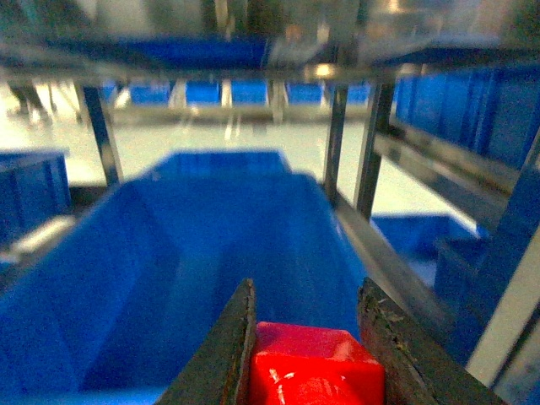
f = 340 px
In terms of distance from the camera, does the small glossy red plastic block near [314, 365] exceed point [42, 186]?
no
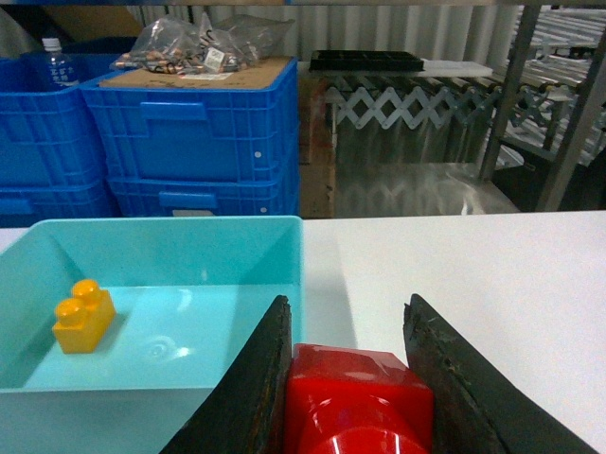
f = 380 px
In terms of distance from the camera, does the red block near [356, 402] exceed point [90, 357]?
no
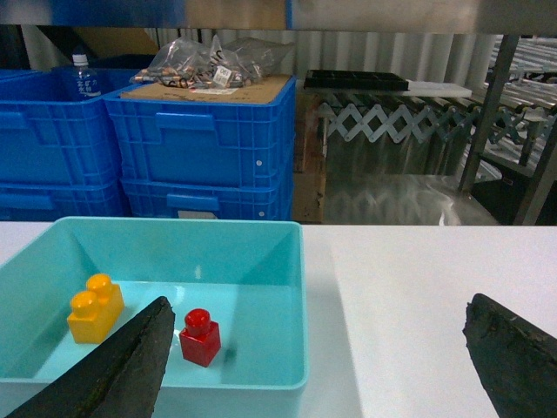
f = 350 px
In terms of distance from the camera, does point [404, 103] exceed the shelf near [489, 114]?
yes
